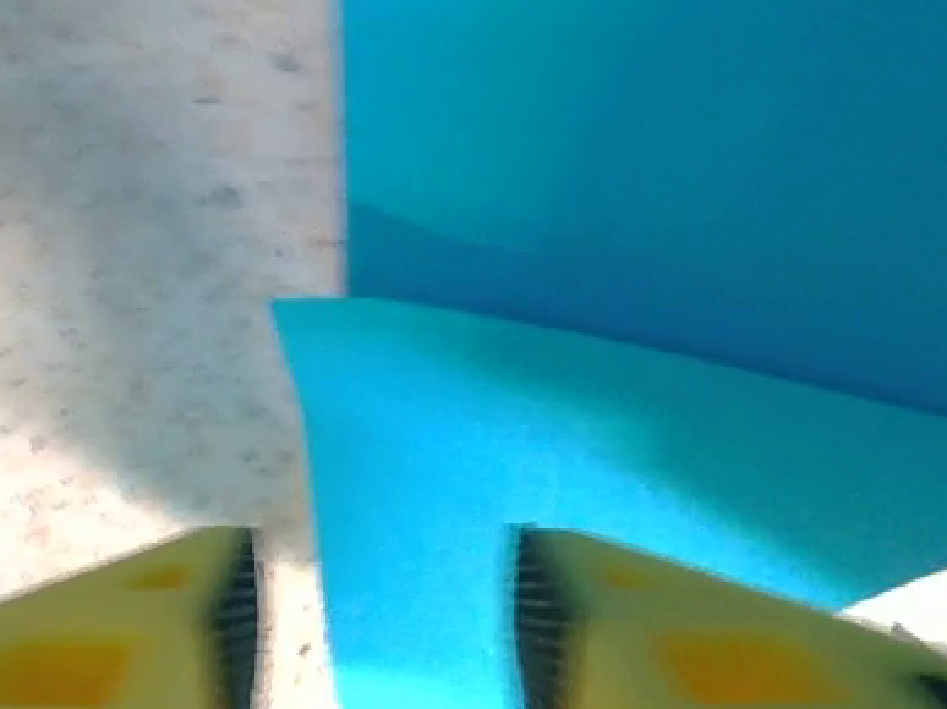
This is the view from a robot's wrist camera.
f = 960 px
How far must I push the gripper forward so the fingertips line up with the paper at column 456, row 429? Round it. Reply in plain English.
Answer: Along the tool axis, the paper at column 456, row 429 sits beyond the tool tip by 4 centimeters.
how far left or right do the fingers have to go to be in line with the paper at column 456, row 429
Round it. Reply in plain English.
Answer: To line the gripper up with the paper at column 456, row 429, it needs to move 1 centimeter right.
